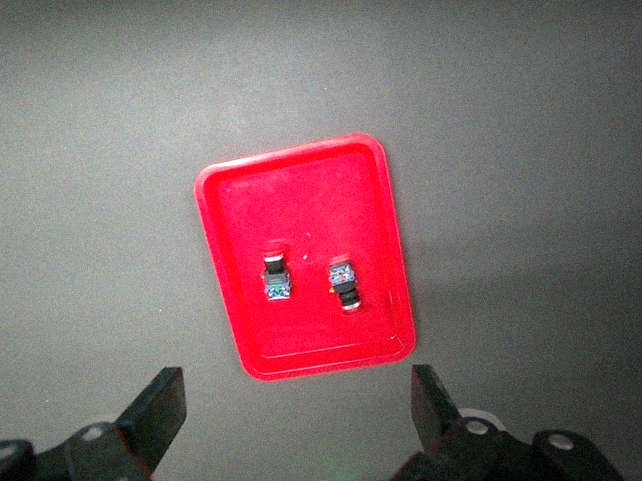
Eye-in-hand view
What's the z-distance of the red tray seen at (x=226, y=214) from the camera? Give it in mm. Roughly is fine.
568 mm
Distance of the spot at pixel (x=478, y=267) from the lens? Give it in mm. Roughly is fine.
564 mm
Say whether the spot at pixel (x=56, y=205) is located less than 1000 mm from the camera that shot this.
yes
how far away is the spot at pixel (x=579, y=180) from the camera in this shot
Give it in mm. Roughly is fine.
528 mm
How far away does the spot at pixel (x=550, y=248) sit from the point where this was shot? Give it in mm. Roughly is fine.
551 mm
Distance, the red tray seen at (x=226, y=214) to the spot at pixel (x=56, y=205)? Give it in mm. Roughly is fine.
262 mm
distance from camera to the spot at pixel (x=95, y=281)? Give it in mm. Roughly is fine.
607 mm
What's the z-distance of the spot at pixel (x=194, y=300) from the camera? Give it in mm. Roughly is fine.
604 mm
